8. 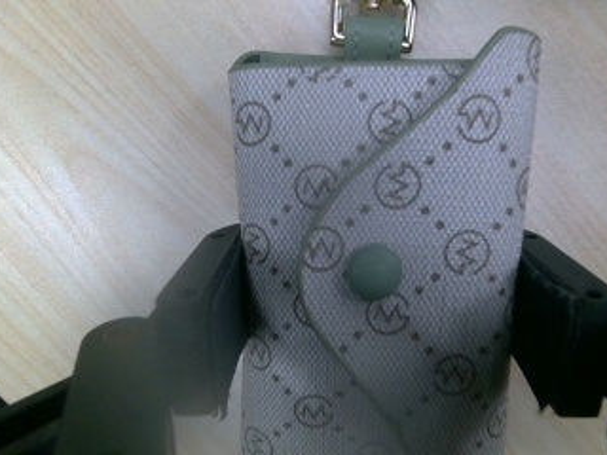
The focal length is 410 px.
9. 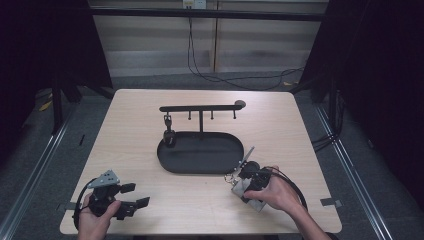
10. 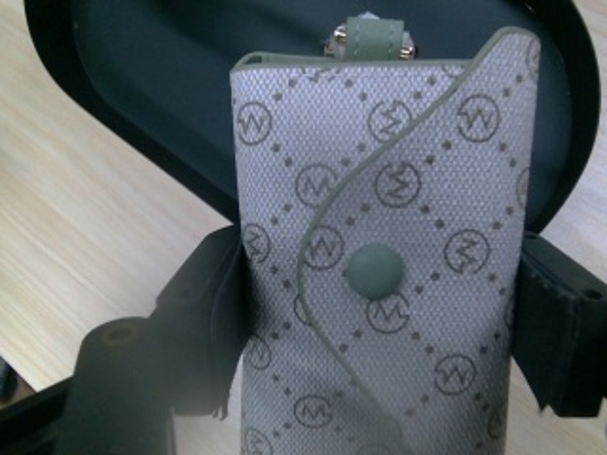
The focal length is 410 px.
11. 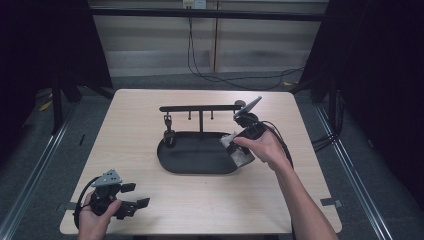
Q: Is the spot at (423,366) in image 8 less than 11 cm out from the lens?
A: Yes.
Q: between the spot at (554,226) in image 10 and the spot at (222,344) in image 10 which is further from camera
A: spot at (554,226) in image 10
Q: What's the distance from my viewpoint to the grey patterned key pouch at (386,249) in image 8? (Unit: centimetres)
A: 6.7
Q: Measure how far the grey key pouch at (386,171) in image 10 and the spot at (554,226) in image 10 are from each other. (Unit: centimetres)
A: 13.8
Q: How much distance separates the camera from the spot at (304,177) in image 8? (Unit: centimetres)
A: 7.2
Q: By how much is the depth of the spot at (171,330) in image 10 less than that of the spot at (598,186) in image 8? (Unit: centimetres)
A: 3.1
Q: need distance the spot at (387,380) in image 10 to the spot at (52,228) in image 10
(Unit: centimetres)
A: 26.1
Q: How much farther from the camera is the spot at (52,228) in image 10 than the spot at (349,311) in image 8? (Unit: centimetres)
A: 19.9
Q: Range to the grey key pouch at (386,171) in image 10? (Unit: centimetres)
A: 6.9
